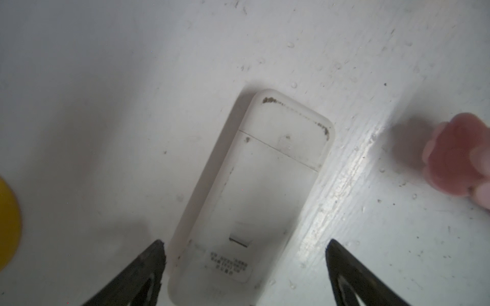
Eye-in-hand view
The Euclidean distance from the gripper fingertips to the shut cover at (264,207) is 2.4 cm.
